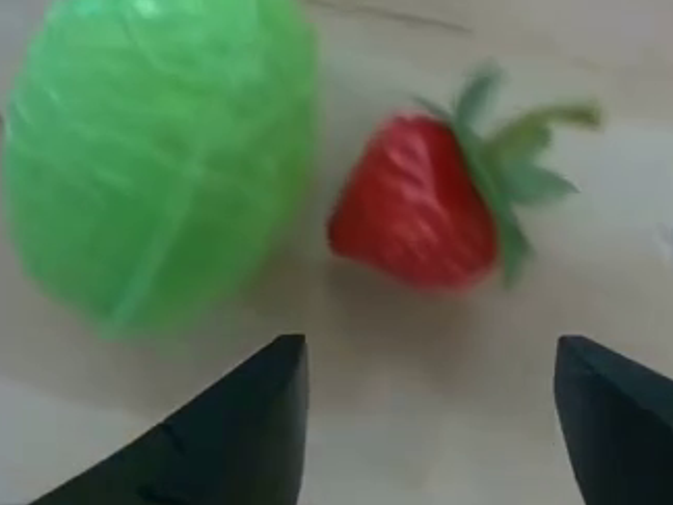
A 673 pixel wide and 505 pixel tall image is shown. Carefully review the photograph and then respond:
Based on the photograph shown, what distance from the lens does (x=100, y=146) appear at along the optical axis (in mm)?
104

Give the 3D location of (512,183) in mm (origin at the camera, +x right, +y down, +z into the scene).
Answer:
(32, -12, 120)

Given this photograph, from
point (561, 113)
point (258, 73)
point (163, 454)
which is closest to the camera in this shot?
point (163, 454)

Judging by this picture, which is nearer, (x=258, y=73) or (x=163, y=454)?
(x=163, y=454)

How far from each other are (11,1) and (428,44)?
0.088 meters

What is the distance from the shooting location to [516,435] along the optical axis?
14.2cm

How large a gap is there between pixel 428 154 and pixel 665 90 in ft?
0.184

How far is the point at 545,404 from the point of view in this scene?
0.140m

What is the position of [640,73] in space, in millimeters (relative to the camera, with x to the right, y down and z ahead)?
(61, -36, 131)

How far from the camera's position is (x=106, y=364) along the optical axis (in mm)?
153

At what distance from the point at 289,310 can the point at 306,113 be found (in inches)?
1.96

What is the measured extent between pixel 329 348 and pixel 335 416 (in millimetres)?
15

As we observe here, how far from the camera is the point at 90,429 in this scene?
0.509 feet

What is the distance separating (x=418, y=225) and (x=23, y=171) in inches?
2.51

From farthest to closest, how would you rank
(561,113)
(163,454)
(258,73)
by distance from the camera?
(561,113) → (258,73) → (163,454)

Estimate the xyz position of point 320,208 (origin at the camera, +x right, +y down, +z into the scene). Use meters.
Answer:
(-0.003, -0.009, 0.142)

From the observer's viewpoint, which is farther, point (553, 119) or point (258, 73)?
point (553, 119)

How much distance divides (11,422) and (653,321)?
0.467 ft

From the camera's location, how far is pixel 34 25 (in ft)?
0.482

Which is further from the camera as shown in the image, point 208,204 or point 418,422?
point 418,422

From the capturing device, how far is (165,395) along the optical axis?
0.152 metres

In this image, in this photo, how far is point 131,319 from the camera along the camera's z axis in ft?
0.370

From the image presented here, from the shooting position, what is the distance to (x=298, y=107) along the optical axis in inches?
4.26
